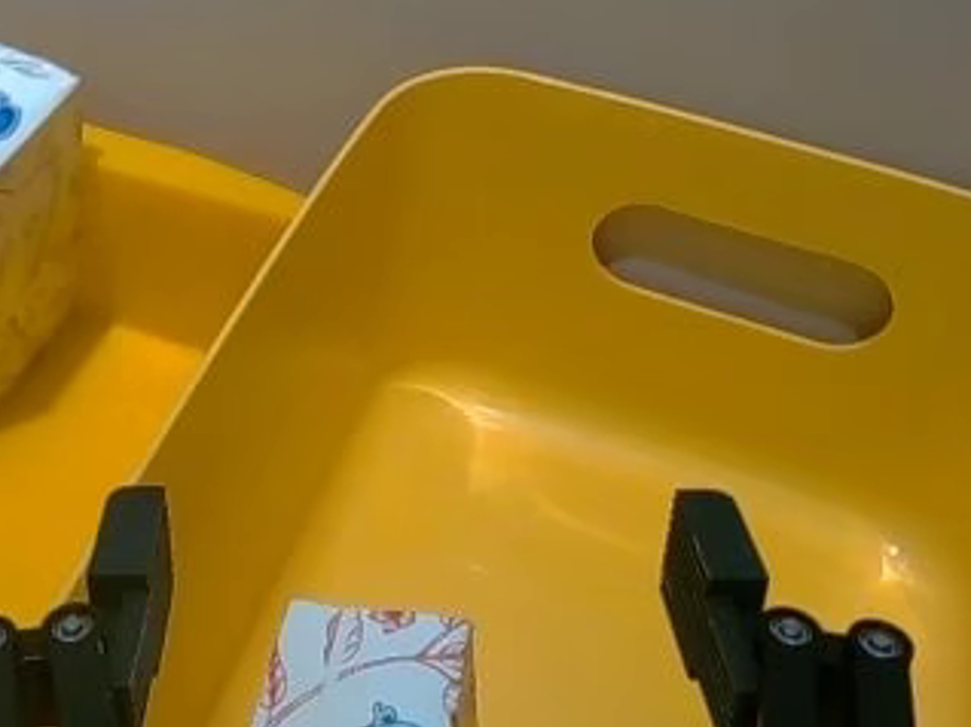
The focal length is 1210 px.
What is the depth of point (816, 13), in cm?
27.7
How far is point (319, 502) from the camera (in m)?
0.347
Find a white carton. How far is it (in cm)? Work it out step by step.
Position in the image: (374, 685)
Endpoints: (258, 701), (474, 701)
Span in pixels = 474 - 258 = 216 px
Actual span ≈ 3.8 cm
Distance = focal length · actual span / span in pixels = 1210 · 3.8 / 216 = 21.3 cm
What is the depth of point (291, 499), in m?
0.324
